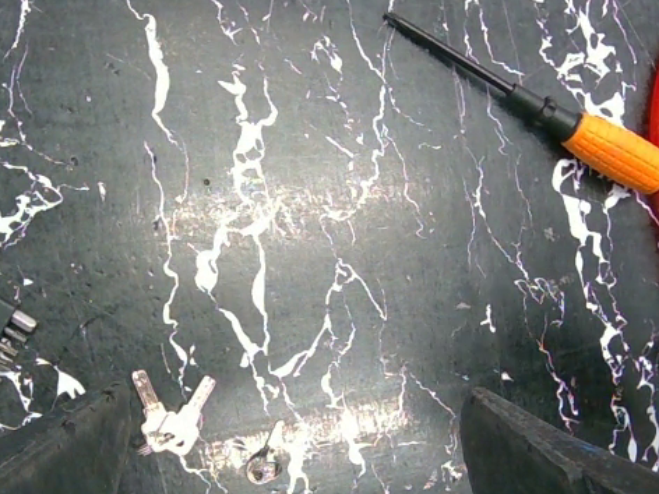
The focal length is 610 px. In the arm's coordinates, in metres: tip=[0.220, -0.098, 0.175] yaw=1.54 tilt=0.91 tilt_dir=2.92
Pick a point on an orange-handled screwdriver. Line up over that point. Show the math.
Orange-handled screwdriver: pixel (610, 147)
Where the gripper would land: (218, 363)
Error right in the picture ~ 0.213 m
Error up in the picture ~ 0.120 m
Picture right, in the arm's axes = (cos(yaw), sin(yaw)) = (cos(1.54), sin(1.54)) = (0.031, 1.000)
Picture up, in the arm's axes = (-sin(yaw), cos(yaw)) = (-1.000, 0.031)
Move = error right * picture right + error up * picture up = 0.213 * (0.031, 1.000) + 0.120 * (-1.000, 0.031) = (-0.113, 0.217) m
Goal = tip + move = (0.220, -0.098) + (-0.113, 0.217) = (0.107, 0.119) m
Length of the move = sqrt((-0.113)**2 + 0.217**2) = 0.245 m
Lined up already (within 0.02 m)? 0.245 >= 0.02, so no
